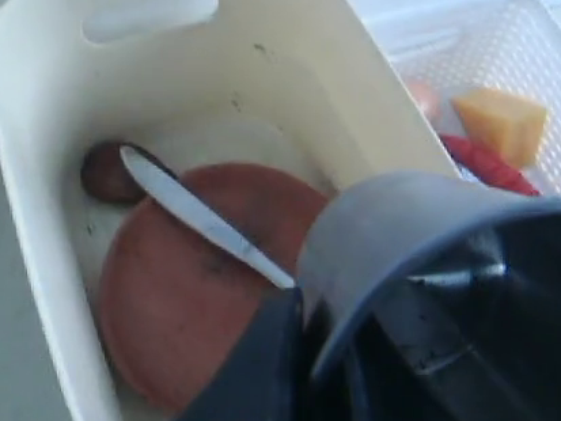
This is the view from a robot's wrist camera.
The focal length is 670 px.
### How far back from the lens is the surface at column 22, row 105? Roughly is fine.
roughly 33 cm

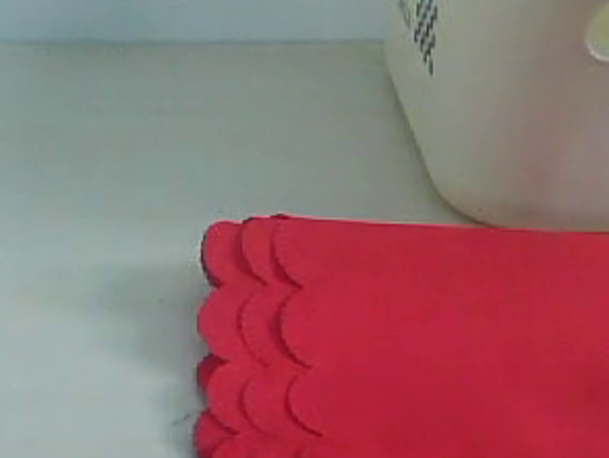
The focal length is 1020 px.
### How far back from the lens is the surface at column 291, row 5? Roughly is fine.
roughly 66 cm

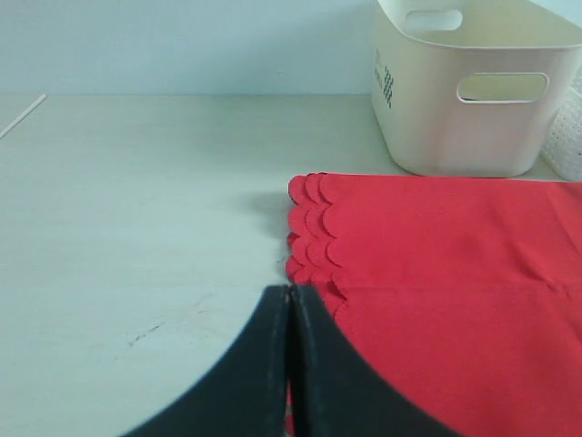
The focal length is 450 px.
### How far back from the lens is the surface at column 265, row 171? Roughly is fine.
roughly 49 cm

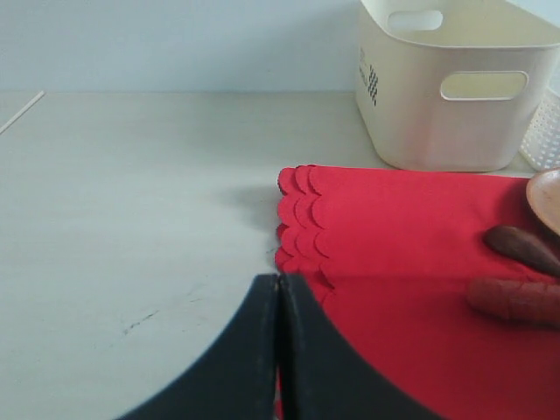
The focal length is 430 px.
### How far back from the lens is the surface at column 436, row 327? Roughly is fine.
roughly 31 cm

